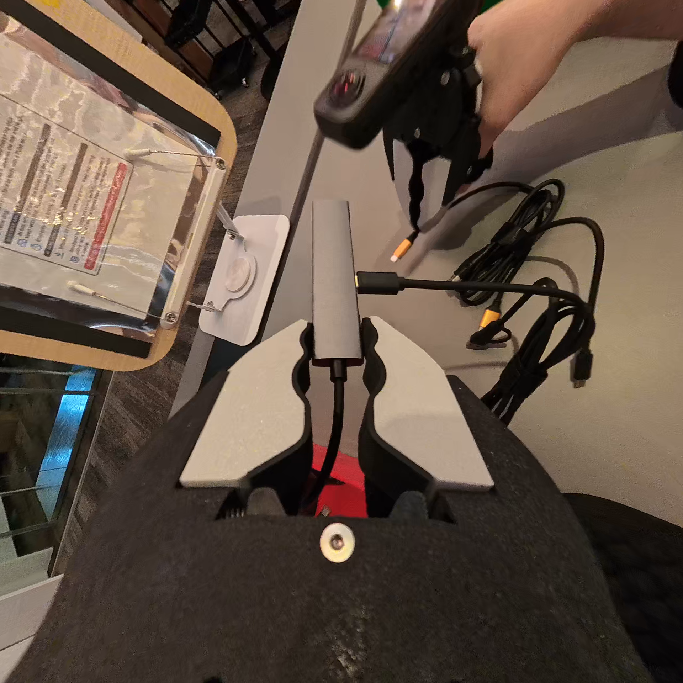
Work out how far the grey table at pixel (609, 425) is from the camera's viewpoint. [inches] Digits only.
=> 8.8
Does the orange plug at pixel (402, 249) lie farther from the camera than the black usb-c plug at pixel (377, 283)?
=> yes
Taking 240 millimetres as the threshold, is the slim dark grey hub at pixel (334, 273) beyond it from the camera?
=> no
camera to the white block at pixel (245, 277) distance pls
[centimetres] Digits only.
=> 48.0
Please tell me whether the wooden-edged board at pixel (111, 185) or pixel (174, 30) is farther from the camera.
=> pixel (174, 30)
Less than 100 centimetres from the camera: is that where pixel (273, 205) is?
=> yes
